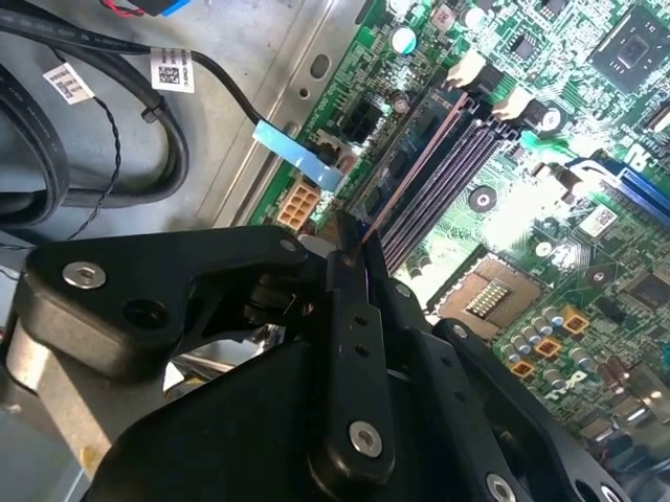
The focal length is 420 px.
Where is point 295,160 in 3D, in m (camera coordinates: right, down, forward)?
(-0.014, -0.032, 0.147)

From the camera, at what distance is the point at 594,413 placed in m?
0.24

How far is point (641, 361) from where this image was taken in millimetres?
224

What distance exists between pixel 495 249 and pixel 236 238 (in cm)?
12.9

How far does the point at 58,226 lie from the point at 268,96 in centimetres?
11.8

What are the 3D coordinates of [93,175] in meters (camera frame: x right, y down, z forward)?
(-0.106, -0.033, 0.181)

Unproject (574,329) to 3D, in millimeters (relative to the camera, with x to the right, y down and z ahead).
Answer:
(118, 39, 203)

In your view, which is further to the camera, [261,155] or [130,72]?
[261,155]

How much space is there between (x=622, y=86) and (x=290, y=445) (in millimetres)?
171

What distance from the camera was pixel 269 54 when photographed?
159mm

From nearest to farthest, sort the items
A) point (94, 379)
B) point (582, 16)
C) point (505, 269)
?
1. point (94, 379)
2. point (582, 16)
3. point (505, 269)

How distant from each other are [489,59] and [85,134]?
0.16 m

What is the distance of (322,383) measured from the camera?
7.2cm

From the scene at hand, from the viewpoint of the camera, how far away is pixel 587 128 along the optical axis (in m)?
0.16

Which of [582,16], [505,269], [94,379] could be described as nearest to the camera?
[94,379]

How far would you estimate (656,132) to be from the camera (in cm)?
16.0

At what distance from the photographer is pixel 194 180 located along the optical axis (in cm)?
18.4

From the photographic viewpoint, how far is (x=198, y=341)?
0.10 m

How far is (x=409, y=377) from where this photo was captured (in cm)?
8.9

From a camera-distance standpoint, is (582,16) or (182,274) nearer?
(182,274)

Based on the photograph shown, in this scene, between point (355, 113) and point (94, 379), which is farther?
point (355, 113)

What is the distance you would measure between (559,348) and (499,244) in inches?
3.13

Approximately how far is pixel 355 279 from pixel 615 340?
18.0cm
